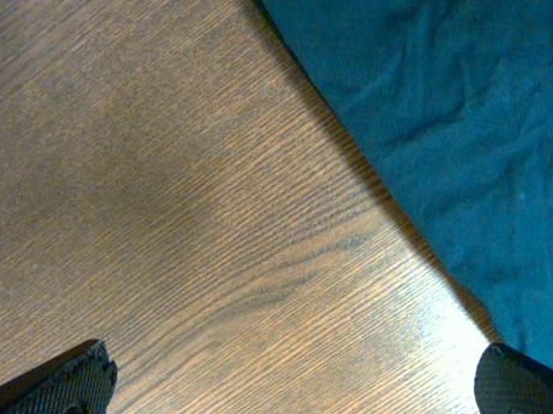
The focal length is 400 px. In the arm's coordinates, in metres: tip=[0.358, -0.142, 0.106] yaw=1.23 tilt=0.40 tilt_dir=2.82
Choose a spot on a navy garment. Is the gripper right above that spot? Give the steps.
Navy garment: pixel (507, 102)
Going straight down, the gripper lands at: (295, 276)
Gap right in the image ≈ 0.099 m
Gap up in the image ≈ 0.087 m
Image right, in the arm's axes = (cos(yaw), sin(yaw)) = (cos(1.23), sin(1.23)) = (0.334, 0.942)
Image up, in the arm's axes = (-sin(yaw), cos(yaw)) = (-0.942, 0.334)
Move = gap right * image right + gap up * image up = 0.099 * (0.334, 0.942) + 0.087 * (-0.942, 0.334) = (-0.049, 0.122) m
New position = tip + move = (0.358, -0.142) + (-0.049, 0.122) = (0.309, -0.020) m
Distance to move = sqrt((-0.049)^2 + 0.122^2) = 0.131 m
Lined up (within 0.02 m)? 0.131 >= 0.02, so no
